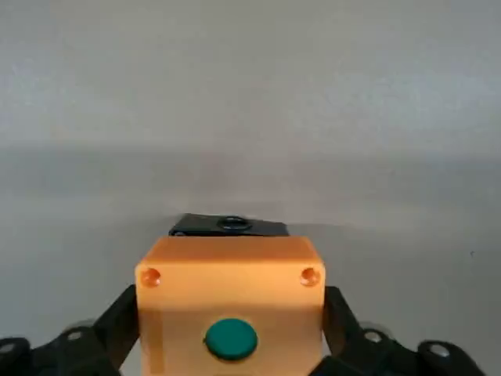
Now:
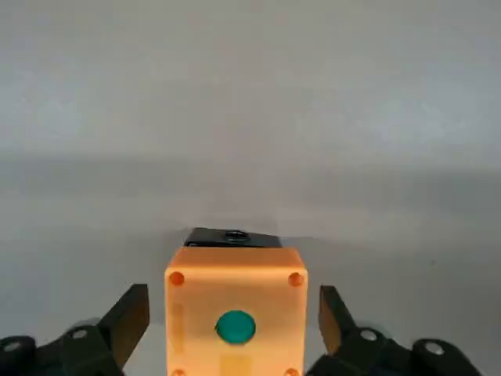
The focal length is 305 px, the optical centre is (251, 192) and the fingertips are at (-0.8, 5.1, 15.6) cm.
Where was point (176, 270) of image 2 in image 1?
[151, 267]
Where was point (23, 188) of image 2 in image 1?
out of view
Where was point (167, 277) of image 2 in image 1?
[140, 275]
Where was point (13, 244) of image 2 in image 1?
out of view
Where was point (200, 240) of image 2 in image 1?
[190, 228]
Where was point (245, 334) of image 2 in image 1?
[244, 348]
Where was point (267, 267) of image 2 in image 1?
[270, 262]
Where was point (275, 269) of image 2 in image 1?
[281, 264]
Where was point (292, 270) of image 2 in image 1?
[304, 265]
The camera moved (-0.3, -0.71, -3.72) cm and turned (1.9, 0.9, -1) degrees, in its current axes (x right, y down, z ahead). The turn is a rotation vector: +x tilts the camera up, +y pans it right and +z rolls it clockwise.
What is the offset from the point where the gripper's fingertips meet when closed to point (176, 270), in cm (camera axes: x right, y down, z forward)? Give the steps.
Same point in image 1: (151, 267)
Lens distortion: small
Corrected for the turn = (151, 267) rotated by (-1.9, -0.9, 1) degrees = (143, 276)
Disparity in x = 143 − 176 = -33 px
Pixels from centre = 143 − 251 = -108 px
Depth = (focal length × move right − pixels from centre × move ahead) ÷ disparity = (305 × (-0.3) − (-108) × (-3.72)) ÷ (-33) = (-91.5 − 401.76) ÷ (-33) = -493.26 ÷ (-33) = 14.9 cm
Right of the camera = (x − centre x) × depth ÷ focal length = (176 − 251) × 14.9 ÷ 305 = -3.7 cm
Down from the camera = (y − centre y) × depth ÷ focal length = (270 − 192) × 14.9 ÷ 305 = 3.8 cm
From the fingertips = (right, down, depth) − fingertips = (-3.7, 3.8, 14.9) − (-0.8, 5.1, 15.6) = (-2.9, -1.3, -0.7) cm
Would the fingertips close on that exact spot? maybe
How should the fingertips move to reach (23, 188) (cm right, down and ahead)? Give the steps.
Same point in image 1: out of view, so can't triangulate
Depth by eye ≈ 23.2 cm
Right of the camera ≈ -17.6 cm
Down from the camera ≈ -0.3 cm
From the fingertips = (right, down, depth) − fingertips = (-17.6, -0.3, 23.2) − (-0.8, 5.1, 15.6) = (-16.8, -5.4, 7.6) cm
Would the fingertips close on that exact spot? no
